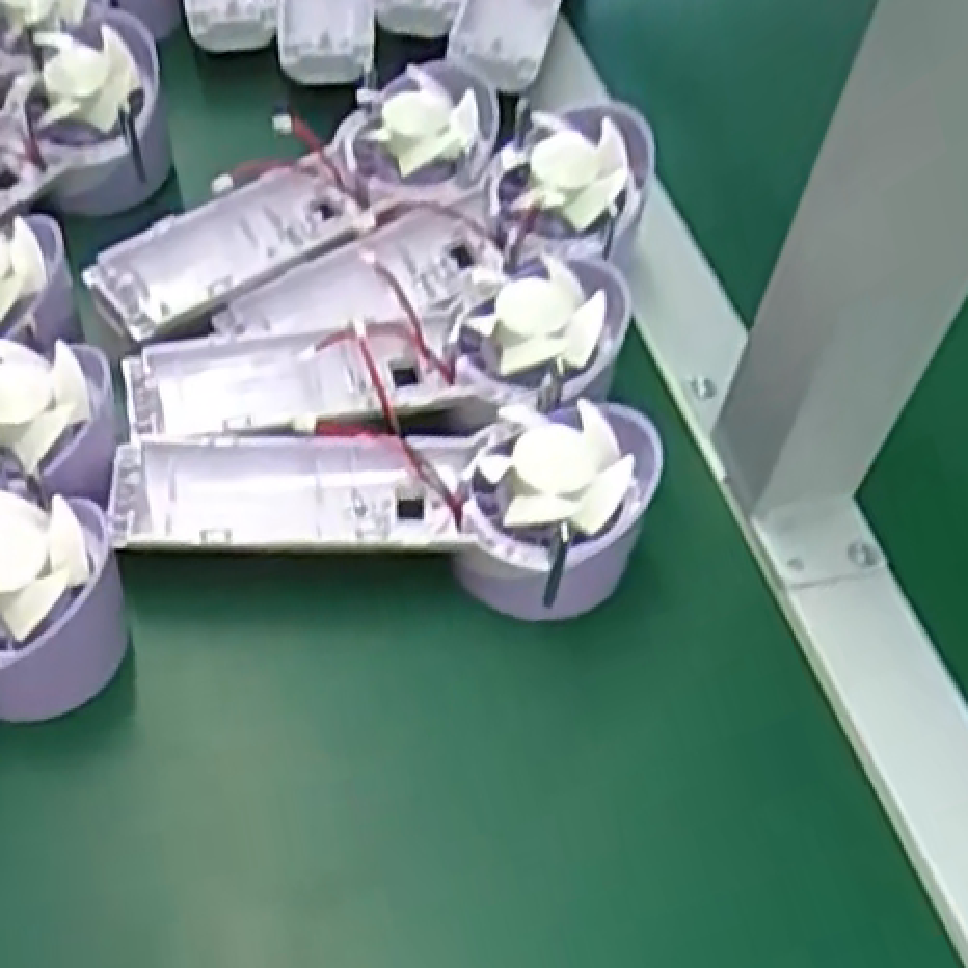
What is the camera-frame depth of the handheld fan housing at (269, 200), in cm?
49.6
